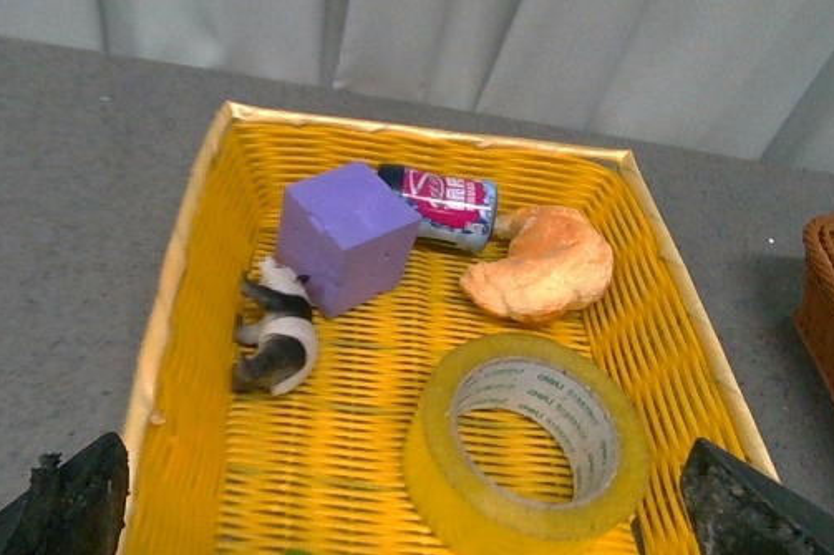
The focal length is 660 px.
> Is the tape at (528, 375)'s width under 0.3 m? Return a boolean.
True
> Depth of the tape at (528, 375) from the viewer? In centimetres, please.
34.4 cm from the camera.
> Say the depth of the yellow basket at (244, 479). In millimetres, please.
The yellow basket at (244, 479) sits about 328 mm away.
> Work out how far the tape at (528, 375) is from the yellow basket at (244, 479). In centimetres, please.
Estimated: 15.5 cm.
